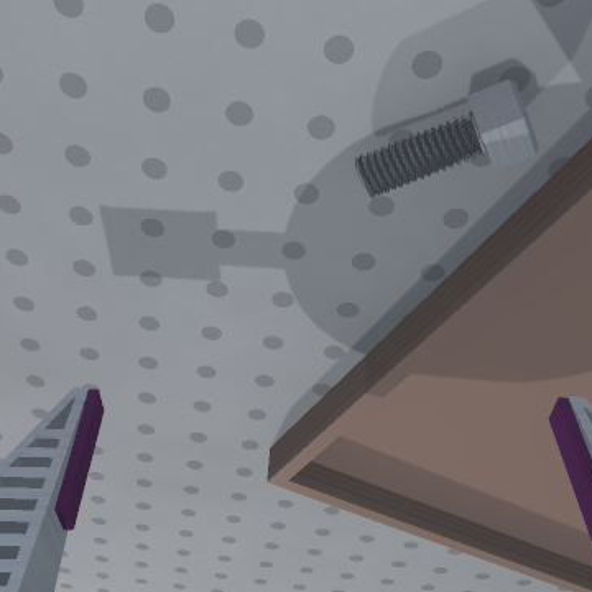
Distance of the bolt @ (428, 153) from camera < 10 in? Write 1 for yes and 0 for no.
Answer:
1
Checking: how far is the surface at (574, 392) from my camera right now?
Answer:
7.8 in
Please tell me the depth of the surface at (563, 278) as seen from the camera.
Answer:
6.5 in
